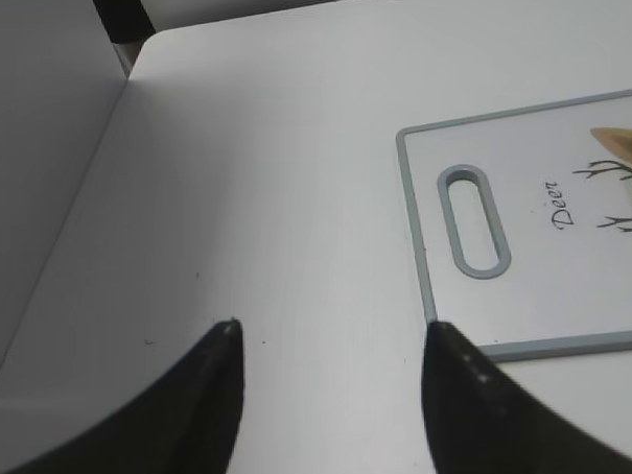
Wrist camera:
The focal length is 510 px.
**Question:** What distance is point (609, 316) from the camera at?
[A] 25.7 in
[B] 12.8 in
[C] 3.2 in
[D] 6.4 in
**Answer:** B

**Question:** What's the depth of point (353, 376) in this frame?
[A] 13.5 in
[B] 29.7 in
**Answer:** A

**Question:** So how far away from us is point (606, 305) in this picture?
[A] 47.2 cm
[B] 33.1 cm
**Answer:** B

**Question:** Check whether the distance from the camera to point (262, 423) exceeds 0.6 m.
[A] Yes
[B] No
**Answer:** B

